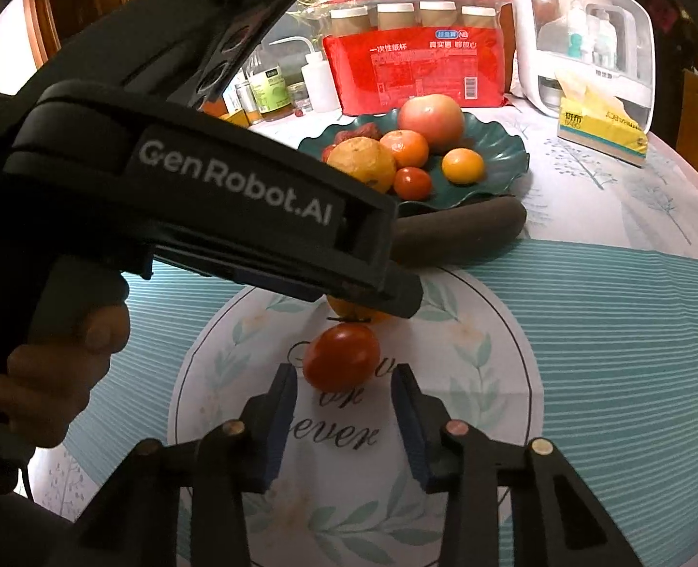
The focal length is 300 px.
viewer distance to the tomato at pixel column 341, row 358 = 12.0 centimeters
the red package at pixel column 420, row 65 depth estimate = 34.8 centimeters
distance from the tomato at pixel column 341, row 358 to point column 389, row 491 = 6.2 centimeters
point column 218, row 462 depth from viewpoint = 5.9 centimeters
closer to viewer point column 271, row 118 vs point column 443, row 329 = point column 443, row 329
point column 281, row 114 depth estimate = 54.9 centimeters
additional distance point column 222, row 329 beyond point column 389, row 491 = 8.0 centimeters
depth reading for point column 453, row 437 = 6.9 centimeters
